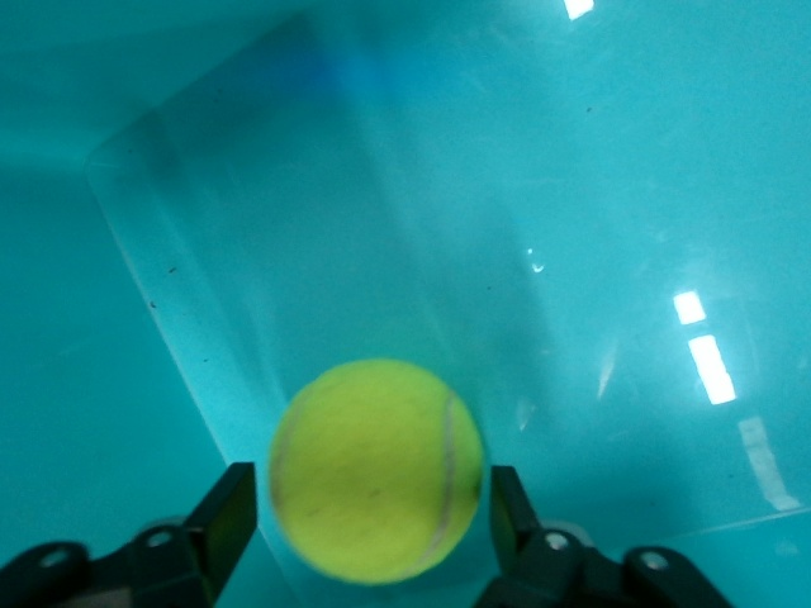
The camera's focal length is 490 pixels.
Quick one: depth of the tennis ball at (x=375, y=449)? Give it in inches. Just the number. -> 5.6
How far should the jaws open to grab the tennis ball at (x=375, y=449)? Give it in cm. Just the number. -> 6.5
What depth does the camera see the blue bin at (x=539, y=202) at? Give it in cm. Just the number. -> 15.8
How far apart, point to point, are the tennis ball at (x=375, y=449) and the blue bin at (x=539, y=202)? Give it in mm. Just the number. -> 93
